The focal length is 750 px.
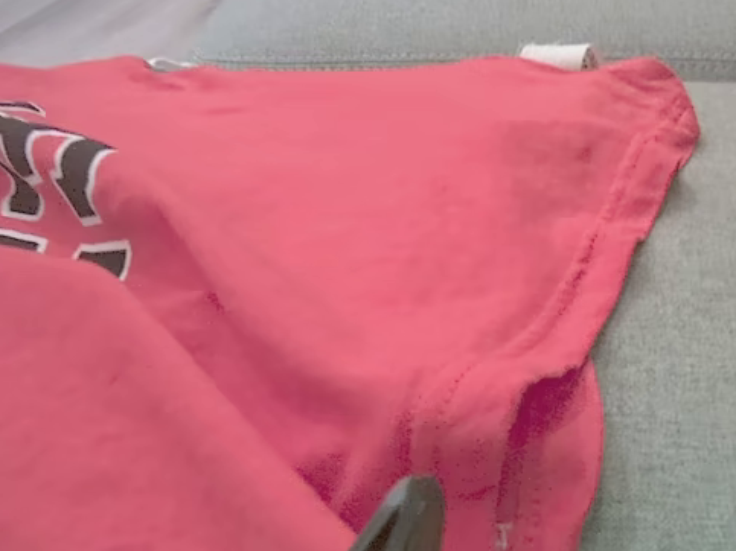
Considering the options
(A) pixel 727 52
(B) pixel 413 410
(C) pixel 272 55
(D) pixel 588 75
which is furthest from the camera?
(C) pixel 272 55

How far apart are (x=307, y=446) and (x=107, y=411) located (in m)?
0.042

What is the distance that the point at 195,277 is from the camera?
8.22 inches

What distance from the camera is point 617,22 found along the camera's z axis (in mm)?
537

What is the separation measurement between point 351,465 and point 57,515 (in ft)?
0.183

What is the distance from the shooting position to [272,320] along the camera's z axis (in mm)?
181

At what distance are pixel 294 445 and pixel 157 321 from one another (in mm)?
56

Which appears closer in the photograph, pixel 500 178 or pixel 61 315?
pixel 61 315

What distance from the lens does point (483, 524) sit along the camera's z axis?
140mm

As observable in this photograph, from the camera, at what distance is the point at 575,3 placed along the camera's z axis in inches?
21.99

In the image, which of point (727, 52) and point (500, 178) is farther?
point (727, 52)

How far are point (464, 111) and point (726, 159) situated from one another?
96mm

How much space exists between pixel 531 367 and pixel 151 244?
0.111 m

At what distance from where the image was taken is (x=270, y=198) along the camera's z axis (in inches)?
9.68

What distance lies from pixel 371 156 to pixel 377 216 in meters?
0.041

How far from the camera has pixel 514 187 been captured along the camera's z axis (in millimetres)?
229

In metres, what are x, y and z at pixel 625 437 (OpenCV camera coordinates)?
(0.056, 0.035, 0.159)

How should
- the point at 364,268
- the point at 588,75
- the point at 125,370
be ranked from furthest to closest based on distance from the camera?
the point at 588,75 → the point at 364,268 → the point at 125,370

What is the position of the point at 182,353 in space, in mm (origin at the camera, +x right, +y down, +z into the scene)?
(-39, 18, 177)

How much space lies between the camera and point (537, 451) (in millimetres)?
151

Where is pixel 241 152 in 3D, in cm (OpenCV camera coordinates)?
(-3.9, -3.9, 28.1)

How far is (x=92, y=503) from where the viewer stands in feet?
0.521

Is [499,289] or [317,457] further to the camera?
[499,289]
